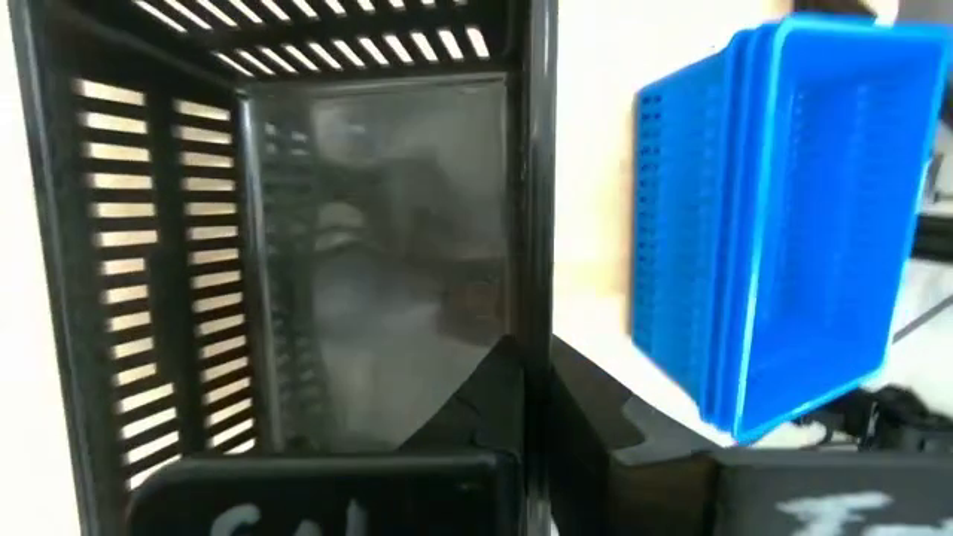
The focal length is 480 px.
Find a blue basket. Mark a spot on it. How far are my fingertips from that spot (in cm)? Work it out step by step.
Where the fingertips would meet: pixel (525, 357), depth ≈ 11.0 cm
Blue basket: pixel (736, 255), depth ≈ 16.8 cm
Ahead = object depth − fingertip depth = 16.8 − 11.0 = 5.8 cm
Right of the fingertips ≈ 7.9 cm
Down from the fingertips ≈ -2.5 cm
Straight-line distance = √(ahead² + right² + down²) = √(5.8² + 7.9² + (-2.5)²) = 10.1 cm
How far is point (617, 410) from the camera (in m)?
0.069
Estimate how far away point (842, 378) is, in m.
0.222
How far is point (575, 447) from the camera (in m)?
0.071
